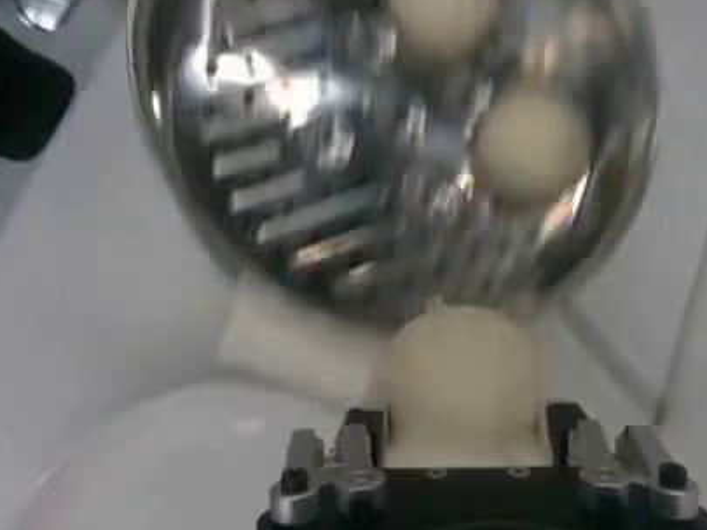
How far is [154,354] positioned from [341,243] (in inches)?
8.36

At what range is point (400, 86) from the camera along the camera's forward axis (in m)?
0.385

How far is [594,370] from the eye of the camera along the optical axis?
526 mm

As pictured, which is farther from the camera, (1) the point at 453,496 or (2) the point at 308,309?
(2) the point at 308,309

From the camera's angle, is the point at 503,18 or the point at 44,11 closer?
the point at 503,18

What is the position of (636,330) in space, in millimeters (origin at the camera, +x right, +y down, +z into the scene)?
(281, 65, 536)

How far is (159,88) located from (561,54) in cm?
25.6

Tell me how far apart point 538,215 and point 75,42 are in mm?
953

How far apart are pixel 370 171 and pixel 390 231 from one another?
0.132 ft

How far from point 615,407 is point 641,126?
11.80 inches

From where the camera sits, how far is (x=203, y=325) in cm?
49.7

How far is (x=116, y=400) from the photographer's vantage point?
48.2 centimetres

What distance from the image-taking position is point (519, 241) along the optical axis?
381 millimetres

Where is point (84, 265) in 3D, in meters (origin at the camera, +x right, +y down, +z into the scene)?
(-0.213, 0.001, 0.496)

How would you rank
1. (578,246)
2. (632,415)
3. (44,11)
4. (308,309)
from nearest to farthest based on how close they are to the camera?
(308,309) < (578,246) < (632,415) < (44,11)

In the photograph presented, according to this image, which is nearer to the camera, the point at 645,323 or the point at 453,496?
the point at 453,496

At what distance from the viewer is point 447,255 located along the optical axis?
37.6 cm

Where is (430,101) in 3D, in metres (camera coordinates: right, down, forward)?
(0.052, -0.109, 0.385)

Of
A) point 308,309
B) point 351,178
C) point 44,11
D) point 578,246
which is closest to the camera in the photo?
point 308,309

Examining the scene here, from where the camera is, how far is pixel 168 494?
468 mm

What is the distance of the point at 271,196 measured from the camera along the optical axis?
1.208 feet

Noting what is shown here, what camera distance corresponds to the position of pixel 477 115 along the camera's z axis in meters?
0.385

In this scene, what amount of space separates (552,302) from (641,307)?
0.963 ft
